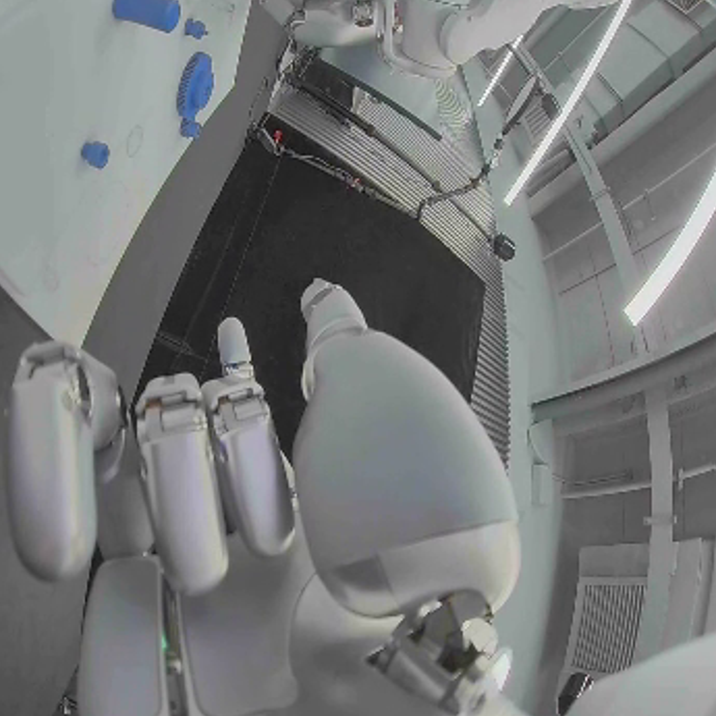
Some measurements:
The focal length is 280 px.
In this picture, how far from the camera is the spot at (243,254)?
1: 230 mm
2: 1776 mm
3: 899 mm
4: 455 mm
3
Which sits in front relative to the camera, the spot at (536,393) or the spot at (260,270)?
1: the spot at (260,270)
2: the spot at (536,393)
1
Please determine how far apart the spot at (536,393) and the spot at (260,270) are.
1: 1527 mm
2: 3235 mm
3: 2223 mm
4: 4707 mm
3
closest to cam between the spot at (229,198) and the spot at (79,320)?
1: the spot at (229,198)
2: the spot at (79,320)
2
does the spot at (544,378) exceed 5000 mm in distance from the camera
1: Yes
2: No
2
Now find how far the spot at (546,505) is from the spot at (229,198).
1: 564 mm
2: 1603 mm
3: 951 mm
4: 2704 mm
4
